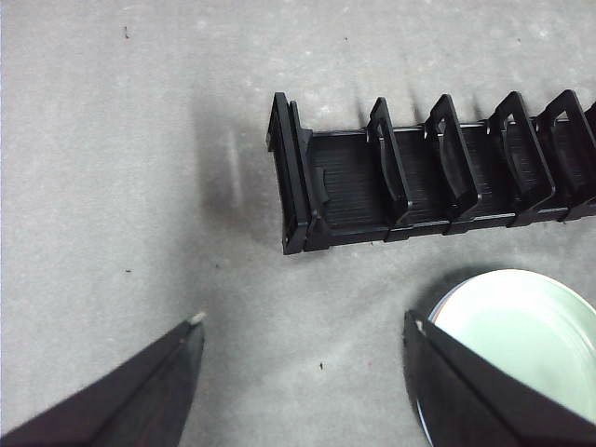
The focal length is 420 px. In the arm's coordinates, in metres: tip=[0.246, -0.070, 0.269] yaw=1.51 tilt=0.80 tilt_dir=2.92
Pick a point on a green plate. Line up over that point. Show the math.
Green plate: pixel (522, 326)
Spot straight below the gripper: (260, 385)
Gap right in the picture: about 0.246 m
Gap up in the picture: about 0.053 m
Picture right, in the arm's axes = (cos(yaw), sin(yaw)) = (cos(1.51), sin(1.51)) = (0.061, 0.998)
Picture up, in the arm's axes = (-sin(yaw), cos(yaw)) = (-0.998, 0.061)
Move = gap right * picture right + gap up * picture up = 0.246 * (0.061, 0.998) + 0.053 * (-0.998, 0.061) = (-0.038, 0.249) m
Target = tip + move = (0.246, -0.070) + (-0.038, 0.249) = (0.208, 0.179) m
Length of the move = sqrt((-0.038)^2 + 0.249^2) = 0.252 m
Lined up to begin with (within 0.02 m)? 0.252 >= 0.02, so no
